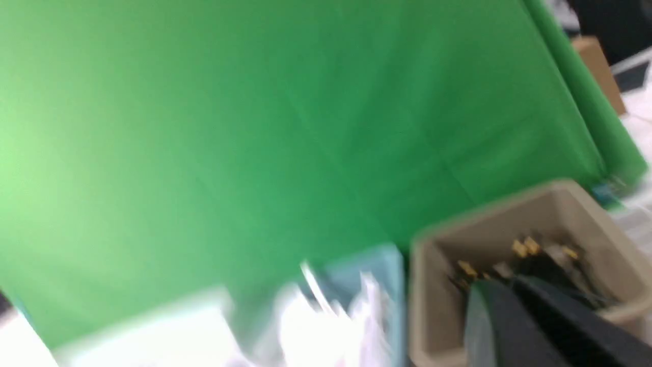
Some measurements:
Prompt: How far from the spot at pixel (270, 236) is the spot at pixel (422, 45)?
a) 0.118m
b) 0.247m
c) 0.356m
d) 0.170m
Response: c

Prompt: How far from the spot at pixel (514, 157) is the spot at pixel (536, 317)?
a) 0.588m
b) 0.273m
Response: a

Prompt: How far from the spot at pixel (32, 286) is the spot at pixel (526, 69)?
a) 0.897m
b) 0.568m
Response: a

Prompt: am i right that the spot at pixel (526, 69) is further from camera than the spot at pixel (74, 253)
a) Yes
b) No
Response: b

Prompt: hey which is further back, the spot at pixel (536, 317) or the spot at pixel (514, 157)
a) the spot at pixel (536, 317)
b) the spot at pixel (514, 157)
Response: b

